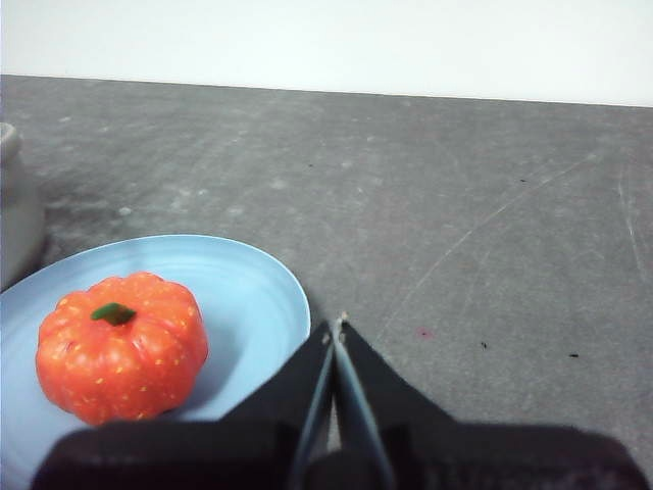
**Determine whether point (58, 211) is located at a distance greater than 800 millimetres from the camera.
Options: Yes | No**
No

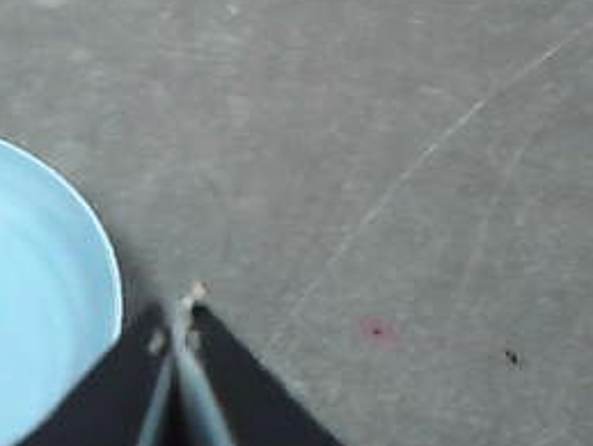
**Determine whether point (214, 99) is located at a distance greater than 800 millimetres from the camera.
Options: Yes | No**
No

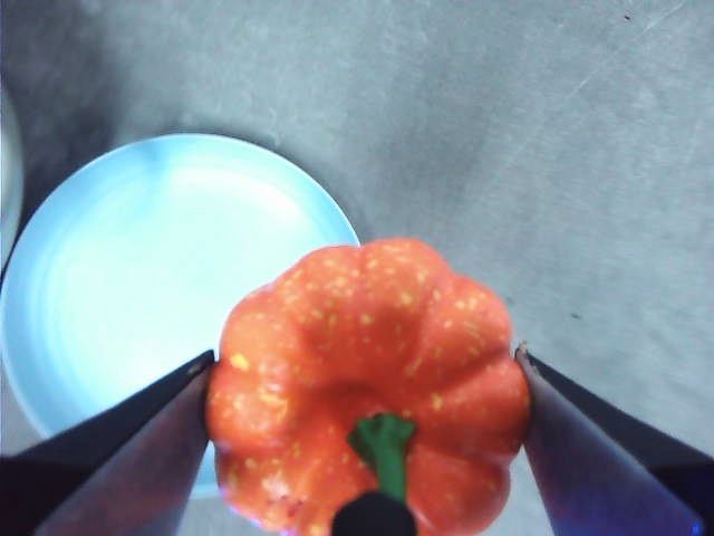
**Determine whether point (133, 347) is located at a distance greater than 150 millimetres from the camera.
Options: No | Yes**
Yes

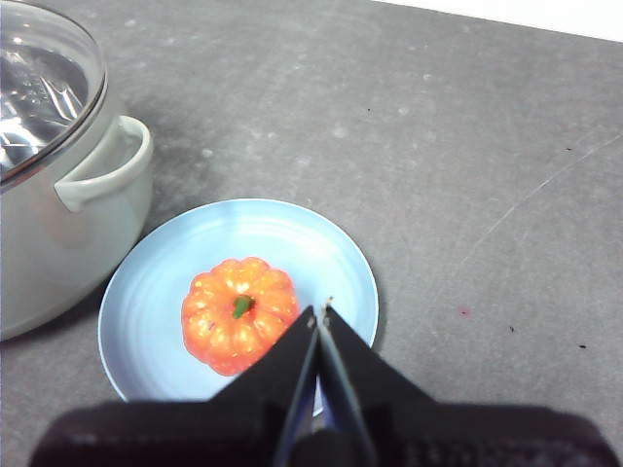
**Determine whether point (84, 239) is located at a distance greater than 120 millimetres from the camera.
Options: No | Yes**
Yes

